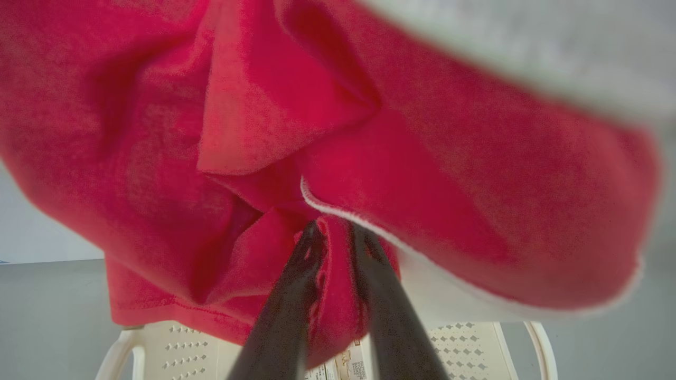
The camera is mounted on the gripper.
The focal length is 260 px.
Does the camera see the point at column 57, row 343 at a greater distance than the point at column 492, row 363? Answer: yes
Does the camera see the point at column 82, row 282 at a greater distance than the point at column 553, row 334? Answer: no
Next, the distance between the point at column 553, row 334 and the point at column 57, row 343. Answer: roughly 67.0 centimeters
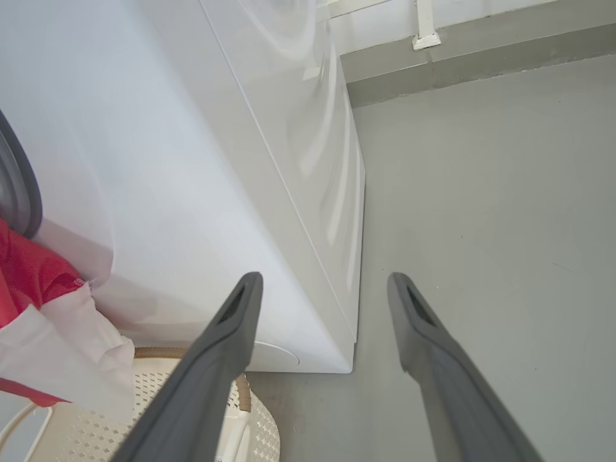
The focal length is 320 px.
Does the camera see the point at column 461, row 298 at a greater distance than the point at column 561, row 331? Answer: yes
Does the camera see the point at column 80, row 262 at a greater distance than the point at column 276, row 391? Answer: no
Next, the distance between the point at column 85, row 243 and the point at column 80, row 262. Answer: roughly 4.1 centimeters
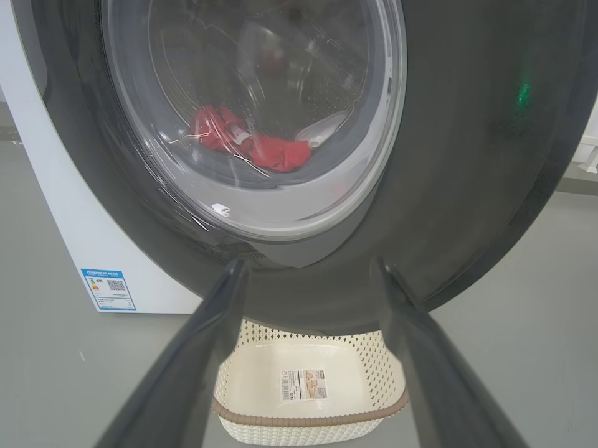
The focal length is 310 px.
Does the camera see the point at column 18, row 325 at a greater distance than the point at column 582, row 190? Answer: no
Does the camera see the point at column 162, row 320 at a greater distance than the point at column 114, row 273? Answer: yes
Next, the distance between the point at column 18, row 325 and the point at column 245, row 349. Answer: roughly 44.4 centimeters
